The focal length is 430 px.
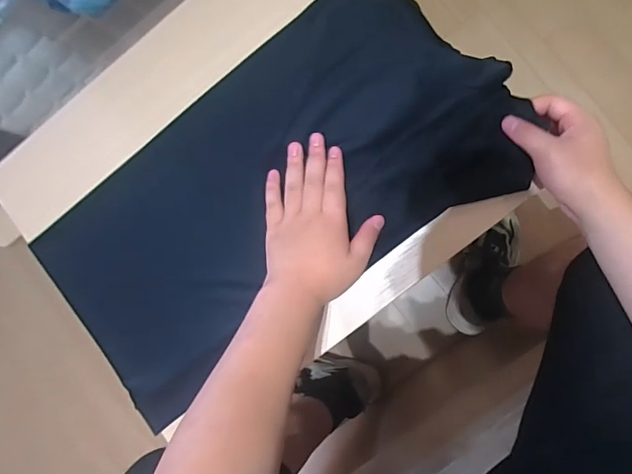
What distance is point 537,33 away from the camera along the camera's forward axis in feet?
2.813

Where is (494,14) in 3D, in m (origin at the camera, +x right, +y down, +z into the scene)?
(0.384, -0.476, 0.869)

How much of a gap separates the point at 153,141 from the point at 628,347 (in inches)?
20.79

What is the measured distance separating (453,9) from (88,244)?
2.676 feet

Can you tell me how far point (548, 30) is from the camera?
0.851m

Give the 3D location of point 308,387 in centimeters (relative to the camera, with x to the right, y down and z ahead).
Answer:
(-0.9, 30.1, 88.5)

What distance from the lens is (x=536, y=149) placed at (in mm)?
371

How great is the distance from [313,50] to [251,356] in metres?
0.310

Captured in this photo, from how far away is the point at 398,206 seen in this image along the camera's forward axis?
1.438 feet

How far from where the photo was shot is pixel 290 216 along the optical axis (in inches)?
17.31

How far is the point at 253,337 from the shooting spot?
0.362m

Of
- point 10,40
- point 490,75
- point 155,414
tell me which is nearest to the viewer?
point 490,75

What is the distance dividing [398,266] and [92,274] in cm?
35.1

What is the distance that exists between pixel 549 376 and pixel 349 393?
48.6cm

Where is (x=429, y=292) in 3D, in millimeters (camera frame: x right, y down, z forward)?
(252, 120, 921)

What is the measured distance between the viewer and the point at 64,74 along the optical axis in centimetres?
65.3

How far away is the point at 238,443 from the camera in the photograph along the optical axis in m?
0.314

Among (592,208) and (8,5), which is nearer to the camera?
(592,208)

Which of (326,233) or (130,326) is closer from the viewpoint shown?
(326,233)

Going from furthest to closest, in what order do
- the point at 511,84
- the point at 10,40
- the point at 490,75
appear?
1. the point at 511,84
2. the point at 10,40
3. the point at 490,75

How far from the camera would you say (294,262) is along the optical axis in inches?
16.07

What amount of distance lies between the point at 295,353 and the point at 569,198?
0.907 feet

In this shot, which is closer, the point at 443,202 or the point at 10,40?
the point at 443,202
